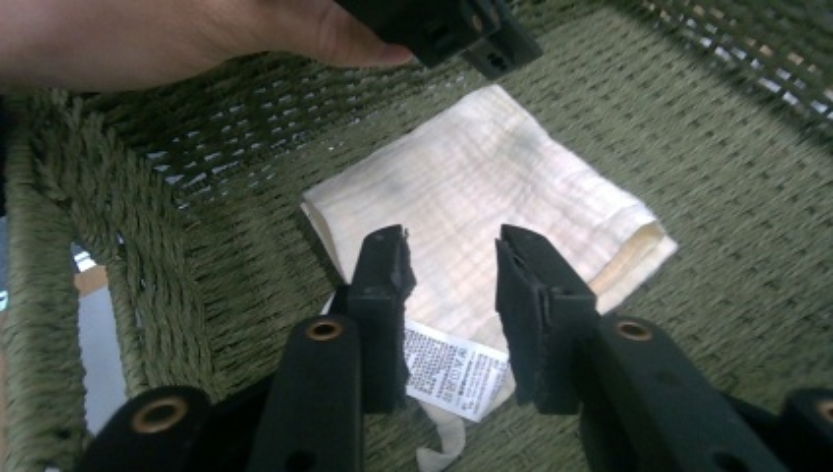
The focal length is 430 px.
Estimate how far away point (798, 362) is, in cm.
19.2
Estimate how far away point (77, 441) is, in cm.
10.3
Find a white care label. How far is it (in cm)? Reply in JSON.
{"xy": [452, 366], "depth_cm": 17.4}
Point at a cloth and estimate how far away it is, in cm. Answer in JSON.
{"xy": [492, 197], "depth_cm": 22.8}
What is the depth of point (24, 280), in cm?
11.5
